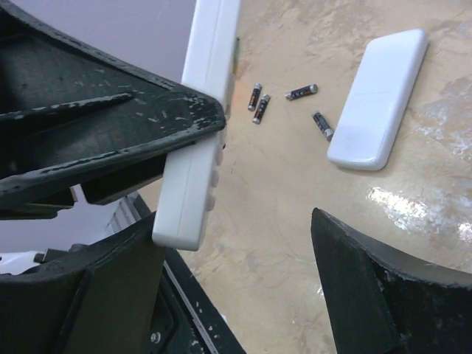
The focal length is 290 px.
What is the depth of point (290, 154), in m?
0.332
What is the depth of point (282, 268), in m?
0.283
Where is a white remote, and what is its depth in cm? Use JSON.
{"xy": [367, 127], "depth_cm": 25.0}
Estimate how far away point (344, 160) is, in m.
0.257
